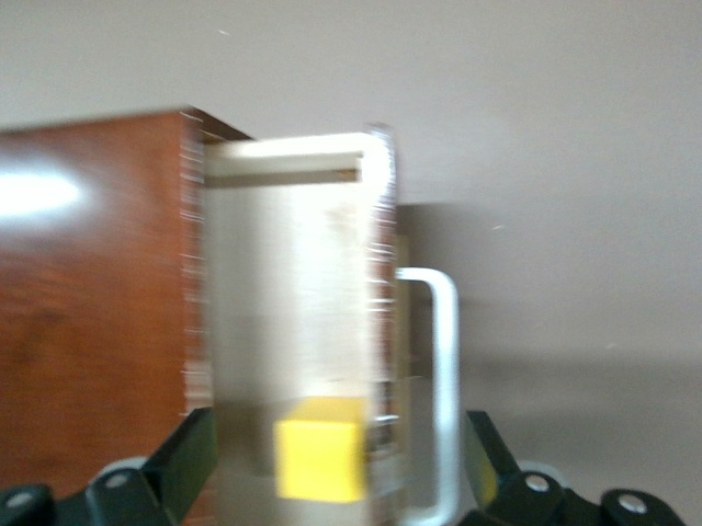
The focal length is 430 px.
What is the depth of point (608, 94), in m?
0.371
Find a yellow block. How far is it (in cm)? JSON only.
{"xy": [320, 438], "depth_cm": 22.9}
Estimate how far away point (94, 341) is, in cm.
26.0
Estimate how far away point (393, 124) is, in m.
0.418
